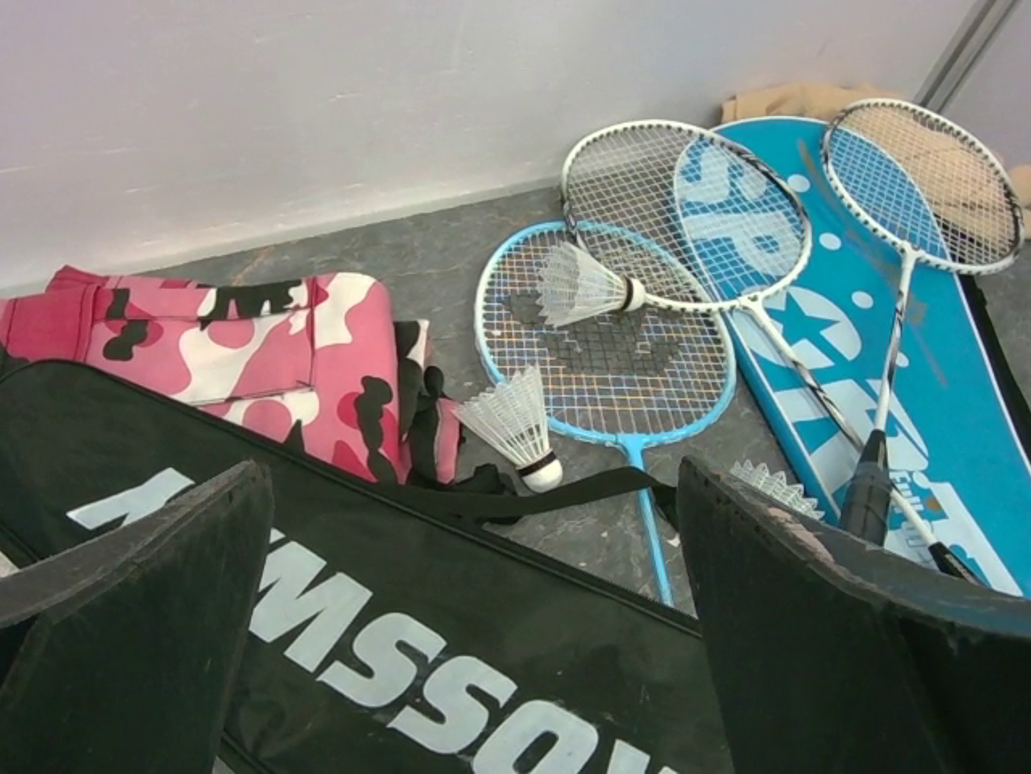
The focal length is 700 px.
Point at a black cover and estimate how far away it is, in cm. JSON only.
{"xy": [411, 608], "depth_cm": 36.6}
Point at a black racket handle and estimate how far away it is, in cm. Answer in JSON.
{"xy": [865, 507], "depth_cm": 41.4}
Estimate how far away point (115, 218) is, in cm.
53.6
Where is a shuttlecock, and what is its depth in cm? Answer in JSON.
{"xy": [501, 415], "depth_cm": 43.6}
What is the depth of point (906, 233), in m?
0.61
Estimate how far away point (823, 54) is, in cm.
72.3
